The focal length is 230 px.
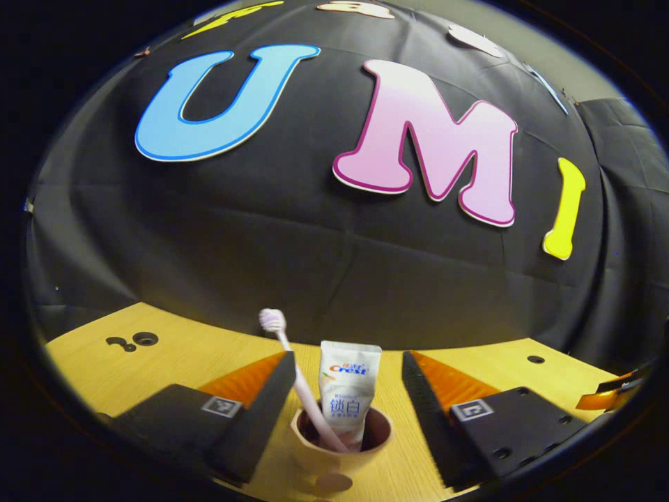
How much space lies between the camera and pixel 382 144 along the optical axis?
28.4 centimetres

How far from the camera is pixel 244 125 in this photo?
0.260 m

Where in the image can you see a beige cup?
[341, 450]

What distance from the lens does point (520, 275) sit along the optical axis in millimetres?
357

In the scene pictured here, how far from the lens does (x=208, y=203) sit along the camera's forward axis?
0.292 metres

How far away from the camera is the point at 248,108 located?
0.830 feet

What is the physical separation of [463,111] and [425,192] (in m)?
0.209

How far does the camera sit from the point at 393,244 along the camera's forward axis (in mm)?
326

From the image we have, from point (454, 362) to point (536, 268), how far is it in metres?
0.308

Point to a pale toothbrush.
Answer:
(301, 386)

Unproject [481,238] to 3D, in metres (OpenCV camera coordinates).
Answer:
(0.254, -0.027, 0.329)

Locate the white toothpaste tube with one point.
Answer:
(349, 390)

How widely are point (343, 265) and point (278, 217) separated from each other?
123 millimetres

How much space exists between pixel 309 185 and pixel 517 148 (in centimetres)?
42.1

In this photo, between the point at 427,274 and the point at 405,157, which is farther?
the point at 427,274

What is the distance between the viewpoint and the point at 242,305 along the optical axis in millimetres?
355

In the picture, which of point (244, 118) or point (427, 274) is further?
point (427, 274)

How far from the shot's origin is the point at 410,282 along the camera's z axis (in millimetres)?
346

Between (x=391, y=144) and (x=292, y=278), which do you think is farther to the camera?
(x=292, y=278)

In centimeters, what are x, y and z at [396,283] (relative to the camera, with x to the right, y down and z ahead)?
(10.0, 5.9, 34.6)
